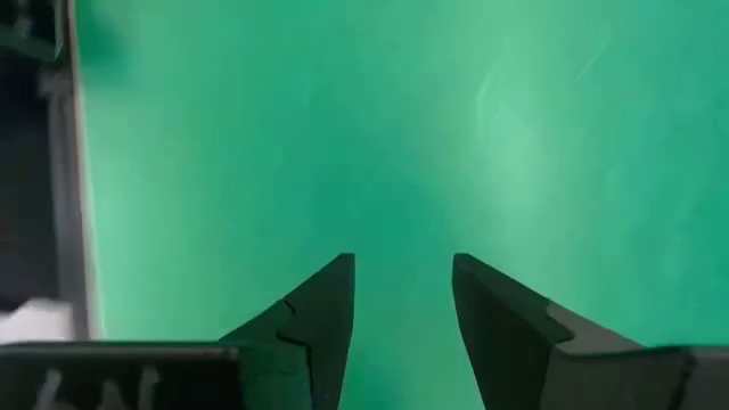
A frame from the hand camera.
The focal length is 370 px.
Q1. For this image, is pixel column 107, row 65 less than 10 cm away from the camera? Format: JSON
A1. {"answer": false}

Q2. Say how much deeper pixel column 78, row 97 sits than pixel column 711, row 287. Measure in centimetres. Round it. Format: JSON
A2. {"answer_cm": 5}

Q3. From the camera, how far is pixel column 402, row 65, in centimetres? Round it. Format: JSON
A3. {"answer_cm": 23}

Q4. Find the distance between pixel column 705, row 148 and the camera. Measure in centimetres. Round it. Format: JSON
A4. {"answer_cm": 21}

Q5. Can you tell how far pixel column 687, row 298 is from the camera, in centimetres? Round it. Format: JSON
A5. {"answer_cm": 21}

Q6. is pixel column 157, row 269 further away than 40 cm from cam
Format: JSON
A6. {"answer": false}

